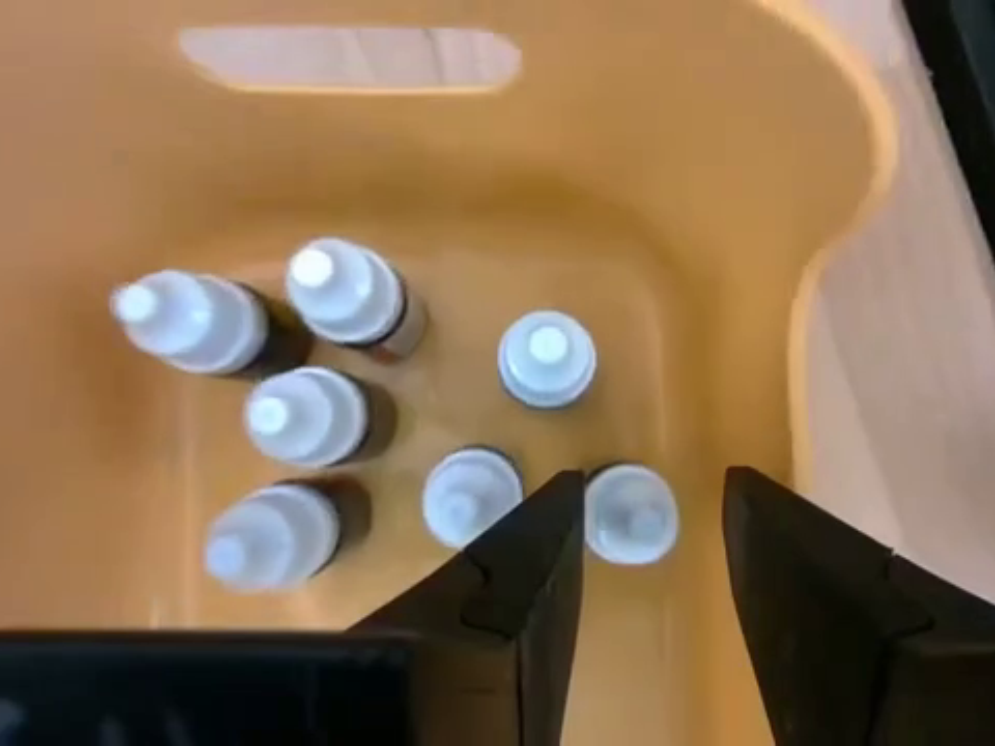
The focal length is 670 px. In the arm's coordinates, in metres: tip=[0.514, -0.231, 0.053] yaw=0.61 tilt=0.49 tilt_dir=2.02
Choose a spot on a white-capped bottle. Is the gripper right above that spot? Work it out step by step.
White-capped bottle: pixel (475, 485)
Where the gripper would land: (654, 495)
Error right in the picture ≈ -0.030 m
Error up in the picture ≈ 0.002 m
Picture right, in the arm's axes = (cos(yaw), sin(yaw)) = (cos(0.61), sin(0.61)) = (0.820, 0.573)
Picture up, in the arm's axes = (-sin(yaw), cos(yaw)) = (-0.573, 0.820)
Move = error right × picture right + error up × picture up = -0.030 × (0.820, 0.573) + 0.002 × (-0.573, 0.820) = (-0.026, -0.016) m
Target = tip + move = (0.514, -0.231) + (-0.026, -0.016) = (0.488, -0.247) m
Distance to move = √((-0.026)² + (-0.016)²) = 0.031 m
Lined up (within 0.02 m)? 0.031 ≥ 0.02, so no
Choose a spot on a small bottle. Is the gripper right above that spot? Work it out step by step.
Small bottle: pixel (355, 301)
Where the gripper would land: (654, 495)
Error right in the picture ≈ -0.050 m
Error up in the picture ≈ 0.031 m
Picture right, in the arm's axes = (cos(yaw), sin(yaw)) = (cos(0.61), sin(0.61)) = (0.820, 0.573)
Picture up, in the arm's axes = (-sin(yaw), cos(yaw)) = (-0.573, 0.820)
Move = error right × picture right + error up × picture up = -0.050 × (0.820, 0.573) + 0.031 × (-0.573, 0.820) = (-0.059, -0.003) m
Target = tip + move = (0.514, -0.231) + (-0.059, -0.003) = (0.455, -0.234) m
Distance to move = √((-0.059)² + (-0.003)²) = 0.059 m
Lined up (within 0.02 m)? 0.059 ≥ 0.02, so no
